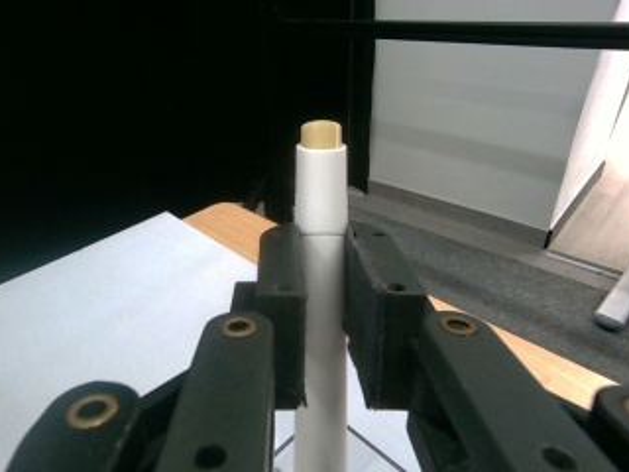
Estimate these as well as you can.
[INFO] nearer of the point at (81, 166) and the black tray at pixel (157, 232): black tray not visible
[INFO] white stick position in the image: (321, 295)
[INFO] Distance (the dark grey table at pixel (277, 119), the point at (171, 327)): not in the image
